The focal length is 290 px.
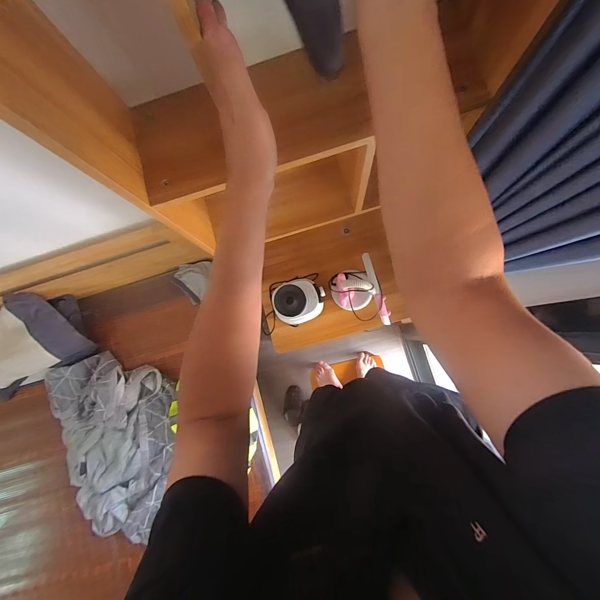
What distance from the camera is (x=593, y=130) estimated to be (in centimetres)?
29.1

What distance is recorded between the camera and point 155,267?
4.959ft

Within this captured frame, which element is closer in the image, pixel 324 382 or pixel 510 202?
pixel 510 202

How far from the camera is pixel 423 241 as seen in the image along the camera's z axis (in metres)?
0.249

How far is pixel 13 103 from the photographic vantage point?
0.280 metres

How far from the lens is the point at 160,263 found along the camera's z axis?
59.67 inches

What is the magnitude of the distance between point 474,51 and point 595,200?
0.305 metres

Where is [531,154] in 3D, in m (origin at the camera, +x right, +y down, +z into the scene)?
(0.292, -0.184, 0.361)

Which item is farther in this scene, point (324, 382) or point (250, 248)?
point (324, 382)

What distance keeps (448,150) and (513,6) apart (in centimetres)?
32.9

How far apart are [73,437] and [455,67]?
202.9 cm

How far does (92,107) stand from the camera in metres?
0.399

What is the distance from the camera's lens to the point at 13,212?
3.746ft

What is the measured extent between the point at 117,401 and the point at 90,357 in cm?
28.9

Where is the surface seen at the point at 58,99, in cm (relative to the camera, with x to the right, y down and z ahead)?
(-28.8, -24.0, 34.1)

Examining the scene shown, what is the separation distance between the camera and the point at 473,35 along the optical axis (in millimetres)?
440

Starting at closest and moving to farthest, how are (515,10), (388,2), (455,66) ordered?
1. (388,2)
2. (515,10)
3. (455,66)

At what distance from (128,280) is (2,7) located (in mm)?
1334

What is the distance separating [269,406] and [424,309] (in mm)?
1836

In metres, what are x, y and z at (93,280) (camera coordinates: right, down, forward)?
(-1.075, -0.102, 1.492)

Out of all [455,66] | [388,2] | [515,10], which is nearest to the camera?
[388,2]

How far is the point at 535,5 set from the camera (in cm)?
33.7

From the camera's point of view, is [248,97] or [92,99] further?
[92,99]
